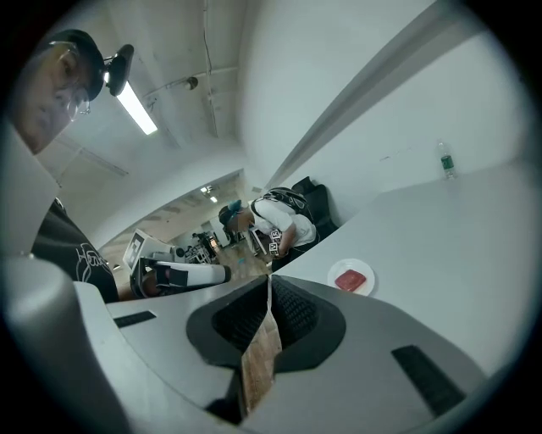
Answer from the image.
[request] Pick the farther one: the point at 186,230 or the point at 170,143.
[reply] the point at 186,230
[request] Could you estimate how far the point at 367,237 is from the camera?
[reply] approx. 0.42 m
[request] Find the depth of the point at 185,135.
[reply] approx. 2.05 m
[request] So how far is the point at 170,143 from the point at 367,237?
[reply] approx. 3.31 m
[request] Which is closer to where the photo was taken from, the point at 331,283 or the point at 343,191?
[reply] the point at 331,283
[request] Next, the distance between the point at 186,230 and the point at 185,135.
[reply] approx. 3.25 m
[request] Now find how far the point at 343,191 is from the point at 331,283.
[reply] approx. 1.01 m
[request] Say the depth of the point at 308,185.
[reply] approx. 1.33 m
